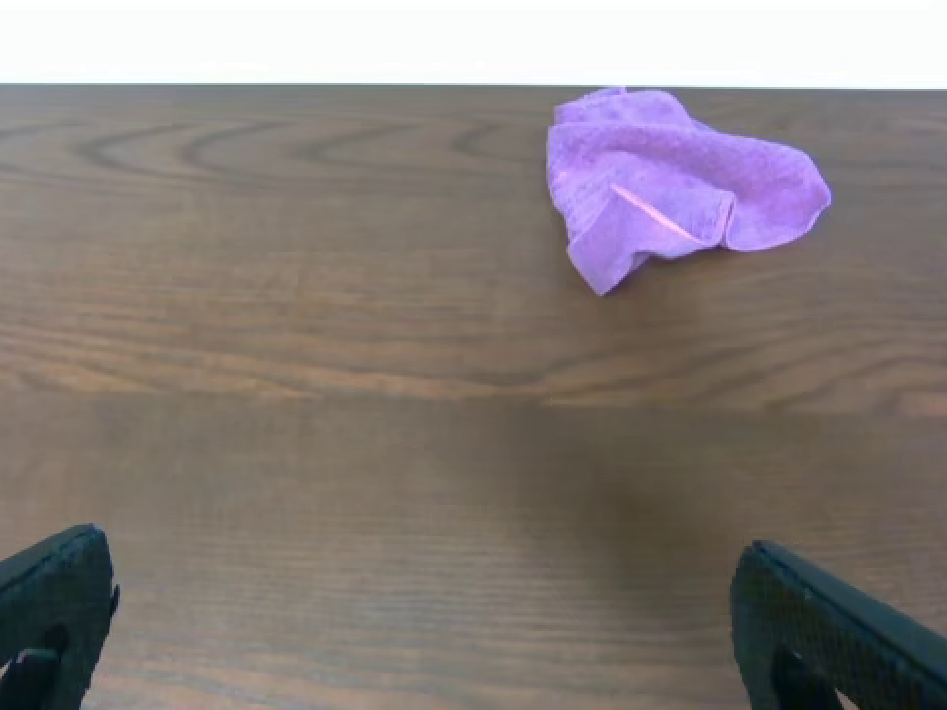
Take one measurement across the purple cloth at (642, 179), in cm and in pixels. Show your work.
Physical size ≈ 16.6 cm
Edges: (555, 204), (774, 144)
Size in the image = √((774 − 555)² + (204 − 144)²) = 227 px
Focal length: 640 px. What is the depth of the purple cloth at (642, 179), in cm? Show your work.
Distance = focal length × physical size / size in the image = 640 × 16.6 / 227 = 46.8 cm
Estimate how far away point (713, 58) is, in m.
0.596
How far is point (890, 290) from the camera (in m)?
0.454
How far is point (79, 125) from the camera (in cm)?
58.3
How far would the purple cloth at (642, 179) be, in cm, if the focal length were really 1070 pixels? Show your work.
Distance = focal length × physical size / size in the image = 1070 × 16.6 / 227 = 78.2 cm
